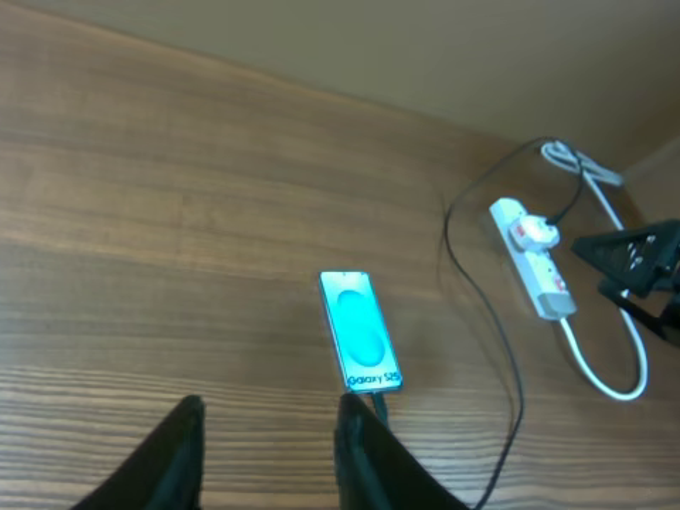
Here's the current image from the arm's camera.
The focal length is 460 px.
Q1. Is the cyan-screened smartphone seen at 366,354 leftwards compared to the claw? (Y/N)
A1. N

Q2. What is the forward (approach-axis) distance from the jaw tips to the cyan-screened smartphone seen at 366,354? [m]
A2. 0.334

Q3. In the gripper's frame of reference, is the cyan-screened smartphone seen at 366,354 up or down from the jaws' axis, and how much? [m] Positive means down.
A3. 0.246

